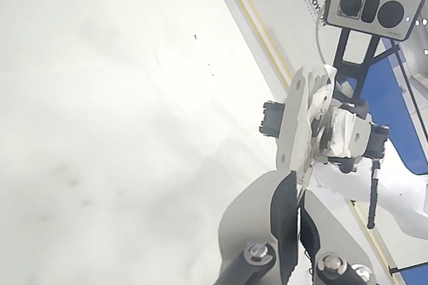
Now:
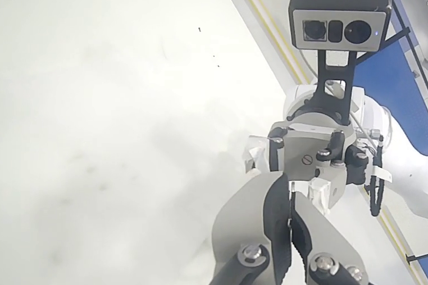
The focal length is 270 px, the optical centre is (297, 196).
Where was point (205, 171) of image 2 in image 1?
[193, 183]
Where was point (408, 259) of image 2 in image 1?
[391, 271]
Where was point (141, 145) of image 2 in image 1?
[126, 154]
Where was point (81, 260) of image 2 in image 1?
[54, 281]
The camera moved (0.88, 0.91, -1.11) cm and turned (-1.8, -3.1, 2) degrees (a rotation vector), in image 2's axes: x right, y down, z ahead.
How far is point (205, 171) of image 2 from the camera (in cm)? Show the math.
Match in image 1: (193, 183)
Lens distortion: small
Corrected for the turn = (193, 183) rotated by (1.8, 3.1, -2) degrees = (209, 178)
Disparity in y = 178 − 171 = 7 px, too small to triangulate
Estimated depth ≈ 32.9 cm
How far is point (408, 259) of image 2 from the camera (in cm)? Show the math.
Match in image 1: (391, 271)
Lens distortion: small
Corrected for the turn = (391, 271) rotated by (1.8, 3.1, -2) degrees = (409, 260)
Disparity in x = 409 − 408 = 1 px, too small to triangulate
Estimated depth ≈ 388.2 cm
